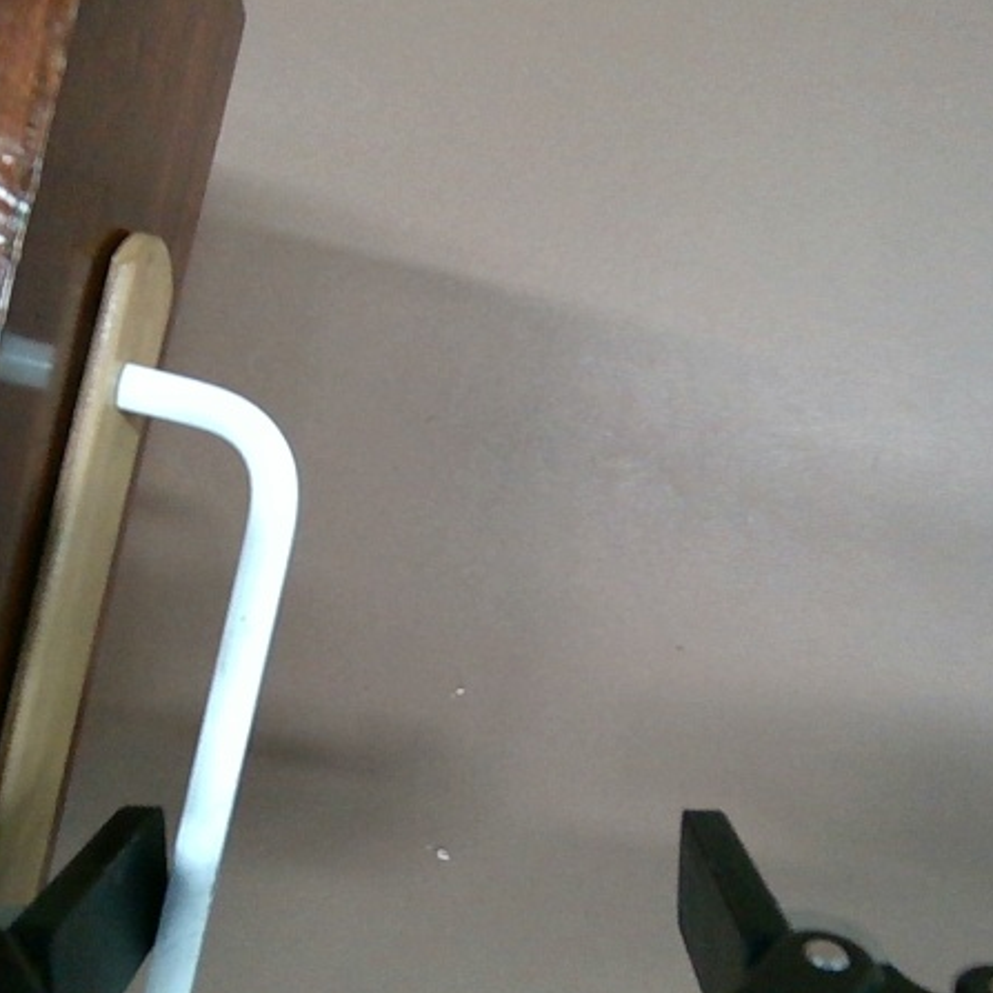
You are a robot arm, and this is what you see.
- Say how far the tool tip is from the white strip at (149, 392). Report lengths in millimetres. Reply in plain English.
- The straight-line distance between the gripper tips and the white strip at (149, 392) is 98 millimeters.
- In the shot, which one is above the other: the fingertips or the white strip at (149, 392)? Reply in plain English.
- In the shot, the white strip at (149, 392) is above the fingertips.
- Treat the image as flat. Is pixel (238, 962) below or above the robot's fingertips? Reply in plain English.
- In the image, pixel (238, 962) is below the robot's fingertips.
